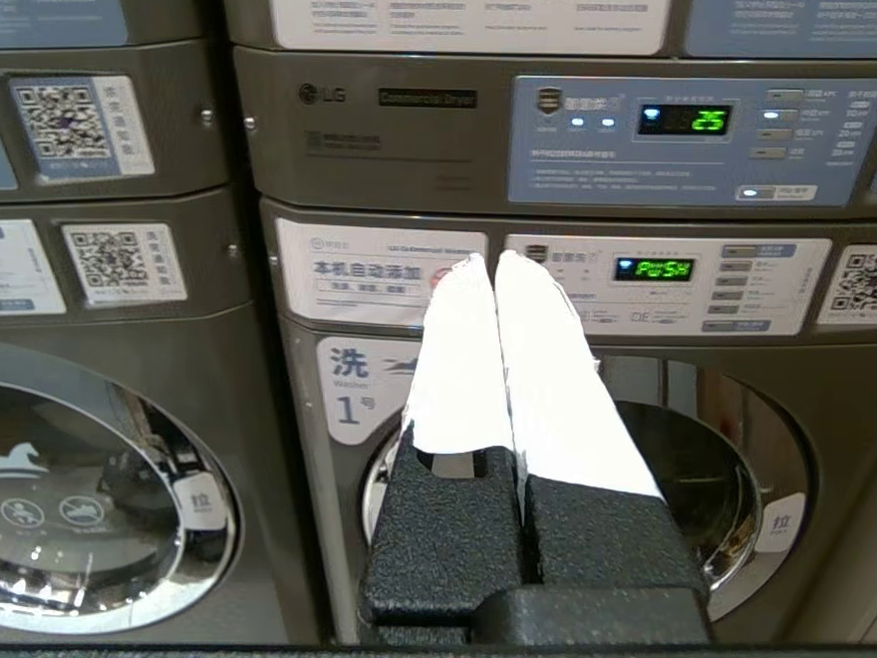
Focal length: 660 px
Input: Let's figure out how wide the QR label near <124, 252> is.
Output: 3.9 inches
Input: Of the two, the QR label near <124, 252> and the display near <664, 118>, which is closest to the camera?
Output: the display
